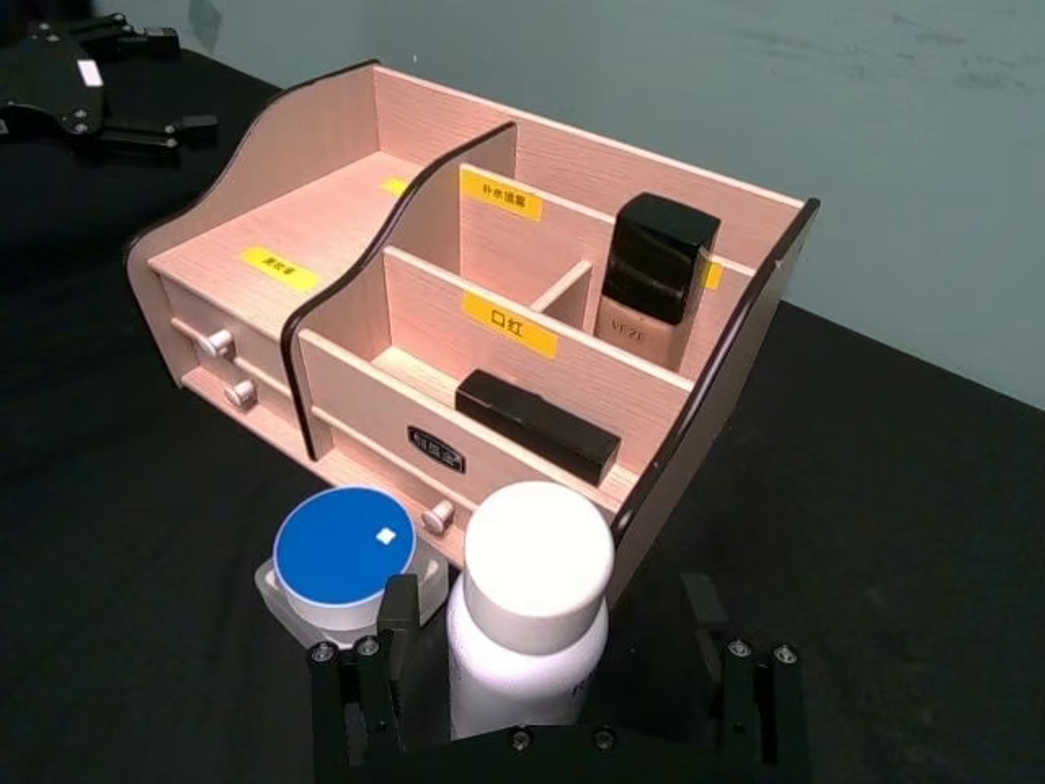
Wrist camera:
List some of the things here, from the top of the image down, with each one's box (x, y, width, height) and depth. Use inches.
wooden desktop organizer: [127, 62, 691, 539], 11.9 in
foundation bottle black cap: [603, 193, 117, 132], 10.0 in
black rectangular box: [456, 371, 164, 114], 10.9 in
white bottle: [447, 482, 167, 258], 5.5 in
blue lid jar: [273, 487, 143, 143], 9.6 in

